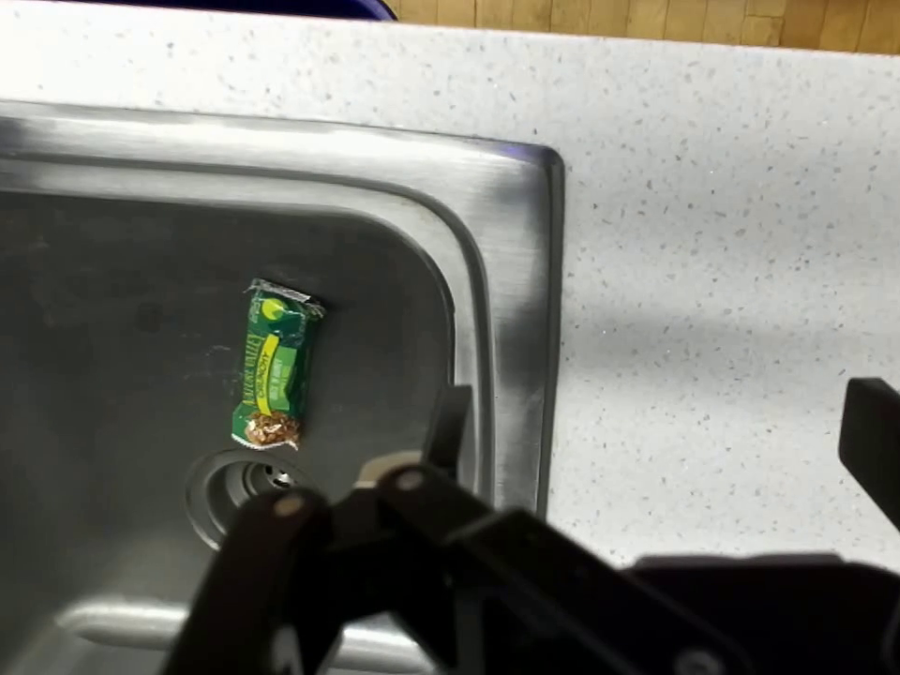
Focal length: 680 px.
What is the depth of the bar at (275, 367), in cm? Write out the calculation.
Physical span ≈ 4.1 cm
Edges: (243, 360), (306, 374)
Span in the image = √((306 − 243)² + (374 − 360)²) = 65 px
Depth = focal length × physical span ÷ span in the image = 680 × 4.1 ÷ 65 = 42.9 cm
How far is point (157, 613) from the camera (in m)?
0.569
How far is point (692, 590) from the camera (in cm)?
8.9
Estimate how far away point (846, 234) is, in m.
0.290
